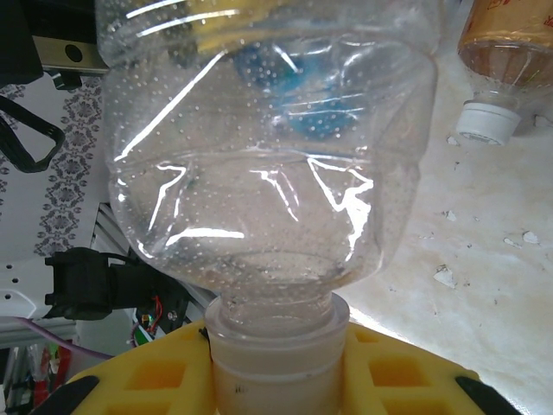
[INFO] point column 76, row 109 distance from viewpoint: 26.2 in
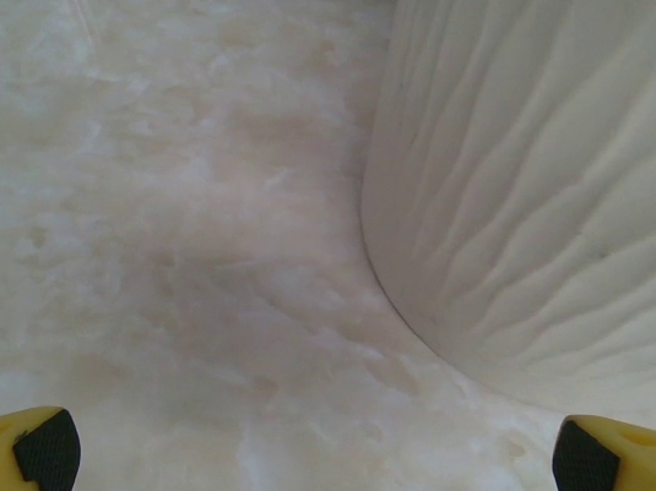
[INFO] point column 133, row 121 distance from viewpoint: 11.8 in
